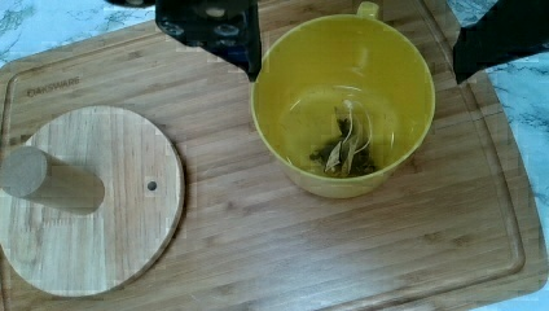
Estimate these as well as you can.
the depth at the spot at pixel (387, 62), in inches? Approximately 10.5 in.
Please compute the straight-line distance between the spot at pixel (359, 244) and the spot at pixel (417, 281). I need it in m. Approximately 0.046 m.
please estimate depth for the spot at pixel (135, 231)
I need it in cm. Approximately 28.3 cm.
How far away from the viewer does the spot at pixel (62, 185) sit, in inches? Approximately 9.8 in.
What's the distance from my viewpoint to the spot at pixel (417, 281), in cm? Approximately 27.6 cm.
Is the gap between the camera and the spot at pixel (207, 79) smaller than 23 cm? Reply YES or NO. NO.
